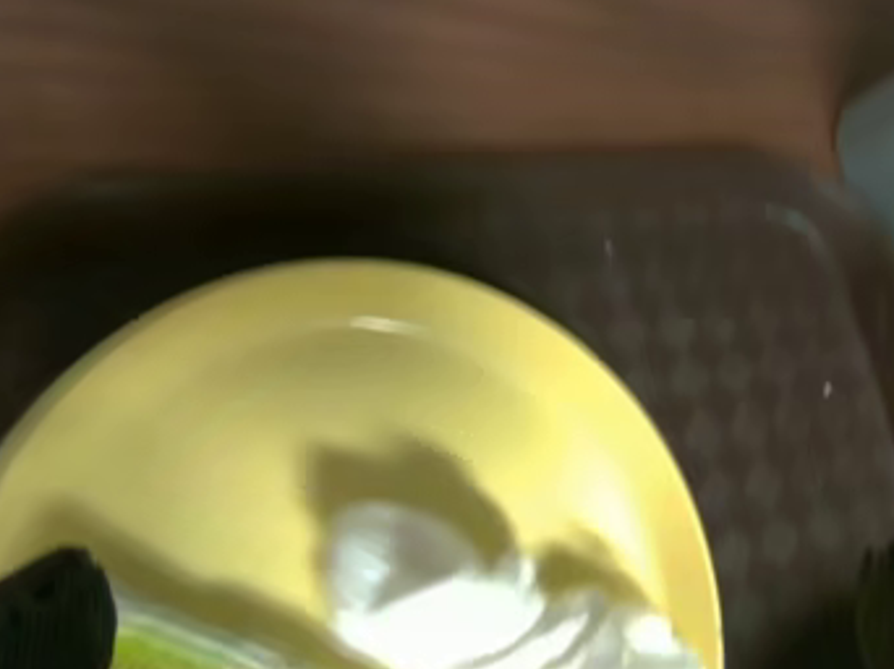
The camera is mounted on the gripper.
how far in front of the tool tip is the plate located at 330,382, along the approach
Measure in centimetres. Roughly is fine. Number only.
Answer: 12
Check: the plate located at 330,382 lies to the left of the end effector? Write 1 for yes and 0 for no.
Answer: 1
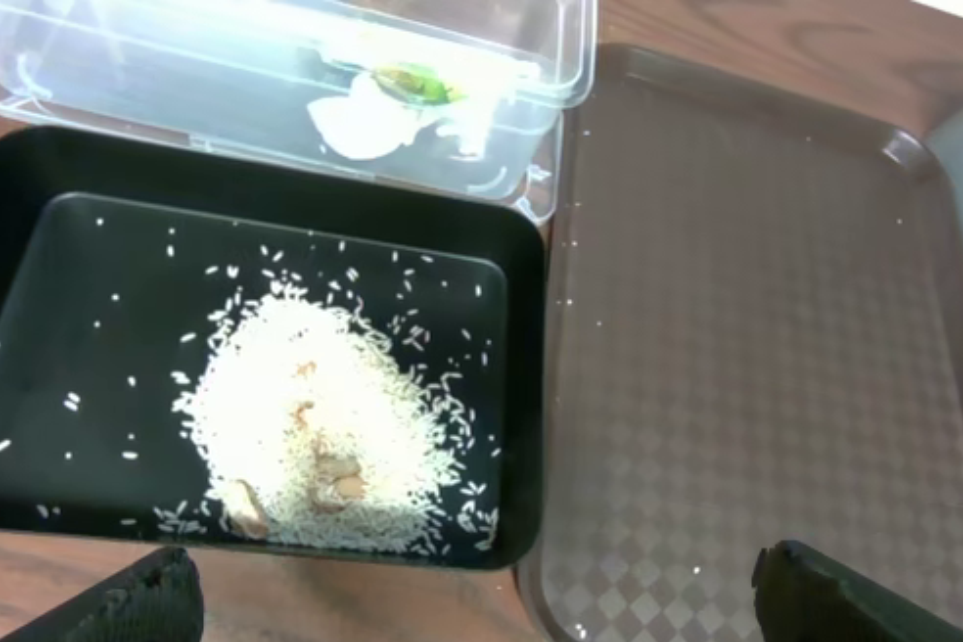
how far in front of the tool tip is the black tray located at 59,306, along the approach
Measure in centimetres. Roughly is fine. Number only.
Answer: 22
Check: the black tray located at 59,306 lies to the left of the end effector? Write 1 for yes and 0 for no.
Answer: 1
